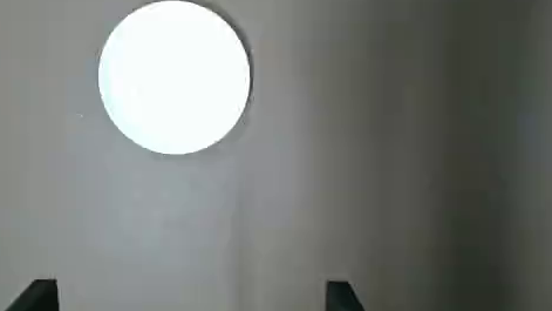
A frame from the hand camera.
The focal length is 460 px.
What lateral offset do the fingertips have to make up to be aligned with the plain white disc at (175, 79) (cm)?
Left 5.3 centimetres
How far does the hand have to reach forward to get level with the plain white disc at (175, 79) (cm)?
Approx. 42.2 centimetres
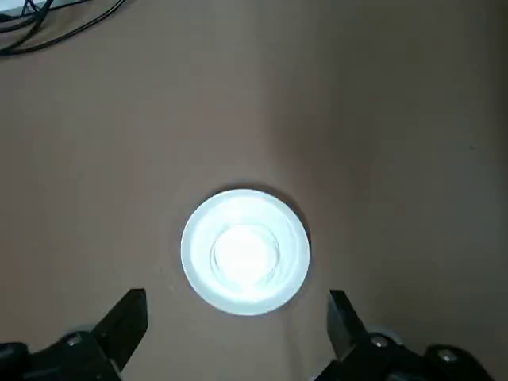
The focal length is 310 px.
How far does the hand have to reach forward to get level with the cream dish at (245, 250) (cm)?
Approx. 29.0 centimetres
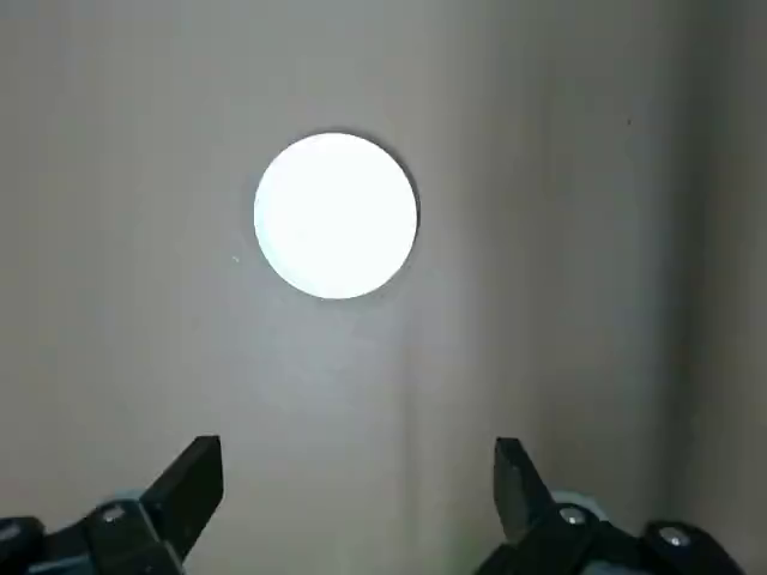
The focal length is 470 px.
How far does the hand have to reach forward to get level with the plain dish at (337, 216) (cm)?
Approx. 39.2 centimetres
